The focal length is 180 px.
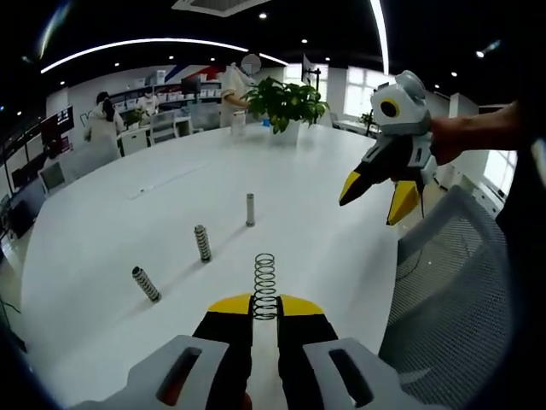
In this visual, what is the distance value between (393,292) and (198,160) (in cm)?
67.6

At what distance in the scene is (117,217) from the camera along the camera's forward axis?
1.004 ft

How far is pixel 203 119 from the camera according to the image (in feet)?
8.110

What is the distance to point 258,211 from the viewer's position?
1.149ft

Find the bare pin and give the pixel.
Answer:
[251,208]

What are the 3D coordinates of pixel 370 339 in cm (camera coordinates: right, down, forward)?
(11.9, 14.7, 14.7)

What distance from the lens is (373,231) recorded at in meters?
0.312

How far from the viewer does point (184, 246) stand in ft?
0.856

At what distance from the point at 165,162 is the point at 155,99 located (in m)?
4.070

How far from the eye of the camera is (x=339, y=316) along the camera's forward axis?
0.584 feet

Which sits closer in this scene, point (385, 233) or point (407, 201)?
point (407, 201)

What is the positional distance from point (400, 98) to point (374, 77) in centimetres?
577.8

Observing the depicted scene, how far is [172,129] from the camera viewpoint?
2445 mm

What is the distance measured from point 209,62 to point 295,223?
21.459ft

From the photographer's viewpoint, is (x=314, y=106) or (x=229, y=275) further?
(x=314, y=106)

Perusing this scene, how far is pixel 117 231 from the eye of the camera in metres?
0.270

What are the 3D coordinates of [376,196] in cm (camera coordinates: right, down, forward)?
(30.0, -4.8, 43.8)
